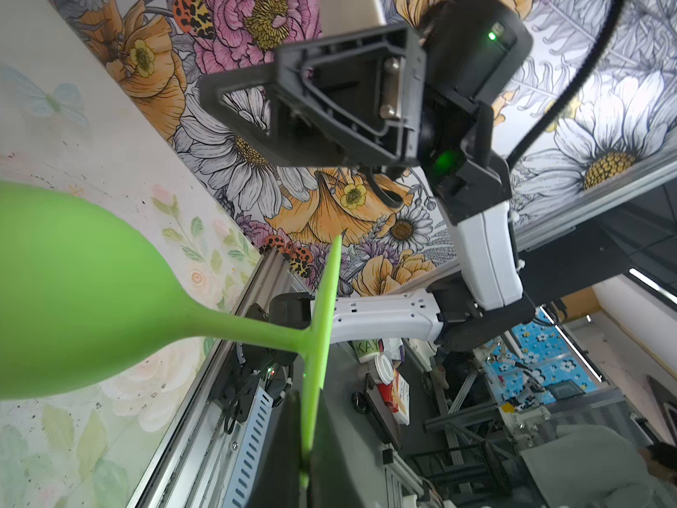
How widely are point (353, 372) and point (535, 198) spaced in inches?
22.79

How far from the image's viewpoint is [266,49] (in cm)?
54.9

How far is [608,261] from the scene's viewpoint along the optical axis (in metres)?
0.755

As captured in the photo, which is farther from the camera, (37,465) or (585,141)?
(585,141)

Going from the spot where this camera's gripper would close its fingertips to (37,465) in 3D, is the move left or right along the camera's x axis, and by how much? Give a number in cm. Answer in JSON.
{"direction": "left", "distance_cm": 24.9}

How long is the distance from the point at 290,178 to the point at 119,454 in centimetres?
54.7

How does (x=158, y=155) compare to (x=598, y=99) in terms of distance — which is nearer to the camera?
(x=158, y=155)

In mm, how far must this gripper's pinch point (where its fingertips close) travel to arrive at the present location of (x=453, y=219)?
264

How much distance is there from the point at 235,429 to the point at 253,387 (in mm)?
65

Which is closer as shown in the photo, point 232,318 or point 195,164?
point 232,318

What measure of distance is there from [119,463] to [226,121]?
1.111 ft

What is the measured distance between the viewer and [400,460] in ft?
2.481

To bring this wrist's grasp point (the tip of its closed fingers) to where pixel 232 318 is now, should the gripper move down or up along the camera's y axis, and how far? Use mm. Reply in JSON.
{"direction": "up", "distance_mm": 26}

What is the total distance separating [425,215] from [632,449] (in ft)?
9.061

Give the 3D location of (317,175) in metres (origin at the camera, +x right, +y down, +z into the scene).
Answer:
(-0.053, -0.173, 0.666)

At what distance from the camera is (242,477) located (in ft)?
1.264

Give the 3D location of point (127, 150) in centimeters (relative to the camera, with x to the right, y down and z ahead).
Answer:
(-37.6, -17.2, 46.0)

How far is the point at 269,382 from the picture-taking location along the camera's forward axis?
511 mm

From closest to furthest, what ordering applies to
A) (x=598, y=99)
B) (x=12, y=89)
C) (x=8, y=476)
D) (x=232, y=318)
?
(x=232, y=318) → (x=8, y=476) → (x=12, y=89) → (x=598, y=99)

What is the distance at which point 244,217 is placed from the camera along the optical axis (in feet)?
2.364

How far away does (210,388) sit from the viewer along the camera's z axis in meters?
0.402

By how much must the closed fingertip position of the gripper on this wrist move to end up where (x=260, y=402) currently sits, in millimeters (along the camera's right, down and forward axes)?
(-121, 184, 377)

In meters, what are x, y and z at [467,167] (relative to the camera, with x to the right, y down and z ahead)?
(0.108, -0.069, 0.257)

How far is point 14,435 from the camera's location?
0.218 meters

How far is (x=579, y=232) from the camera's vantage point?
79.2 centimetres

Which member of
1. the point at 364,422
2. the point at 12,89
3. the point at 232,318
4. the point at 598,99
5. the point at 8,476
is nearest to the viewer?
the point at 232,318

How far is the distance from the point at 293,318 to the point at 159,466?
0.221 meters
